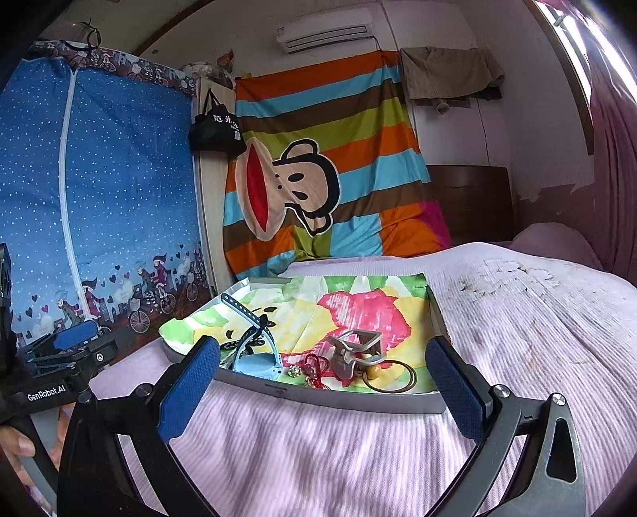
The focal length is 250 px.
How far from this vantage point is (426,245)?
3.776 ft

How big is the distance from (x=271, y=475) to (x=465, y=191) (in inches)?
67.91

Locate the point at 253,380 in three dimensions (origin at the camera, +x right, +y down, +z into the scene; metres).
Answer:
(-0.066, 0.111, 0.217)

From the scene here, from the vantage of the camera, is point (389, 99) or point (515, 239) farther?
point (389, 99)

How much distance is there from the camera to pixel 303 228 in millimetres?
1382

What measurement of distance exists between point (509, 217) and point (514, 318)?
1526 mm

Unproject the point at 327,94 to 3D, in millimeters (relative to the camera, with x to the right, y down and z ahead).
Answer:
(50, -1243, 1423)

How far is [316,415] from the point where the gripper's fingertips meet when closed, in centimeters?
12.1

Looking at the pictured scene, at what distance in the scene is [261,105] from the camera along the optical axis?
4.815 feet

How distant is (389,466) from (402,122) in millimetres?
1725

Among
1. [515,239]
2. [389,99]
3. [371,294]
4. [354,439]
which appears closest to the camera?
[354,439]

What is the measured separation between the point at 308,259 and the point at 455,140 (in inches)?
51.55

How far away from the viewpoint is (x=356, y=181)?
1434 millimetres

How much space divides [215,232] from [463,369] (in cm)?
148.6

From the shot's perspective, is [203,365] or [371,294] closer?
[203,365]

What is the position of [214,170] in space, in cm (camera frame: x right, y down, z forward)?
(-64.7, -59.7, 131.6)

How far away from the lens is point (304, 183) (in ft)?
4.907

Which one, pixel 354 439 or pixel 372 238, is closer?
pixel 354 439

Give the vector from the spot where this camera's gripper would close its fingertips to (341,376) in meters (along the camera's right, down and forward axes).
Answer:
(0.022, 0.078, 0.113)

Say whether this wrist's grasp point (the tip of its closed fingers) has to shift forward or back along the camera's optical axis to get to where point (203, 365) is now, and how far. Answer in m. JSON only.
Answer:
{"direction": "back", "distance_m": 0.036}

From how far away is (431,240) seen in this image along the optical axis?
116.6cm

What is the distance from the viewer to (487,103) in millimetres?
1178

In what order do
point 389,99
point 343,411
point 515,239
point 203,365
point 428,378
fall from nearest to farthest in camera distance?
point 203,365
point 343,411
point 428,378
point 515,239
point 389,99

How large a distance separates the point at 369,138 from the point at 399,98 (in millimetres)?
437

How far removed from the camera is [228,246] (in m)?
1.437

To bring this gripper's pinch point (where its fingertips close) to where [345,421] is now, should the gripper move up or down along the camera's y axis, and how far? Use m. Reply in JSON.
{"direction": "down", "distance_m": 0.100}

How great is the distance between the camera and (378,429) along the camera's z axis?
0.172 m
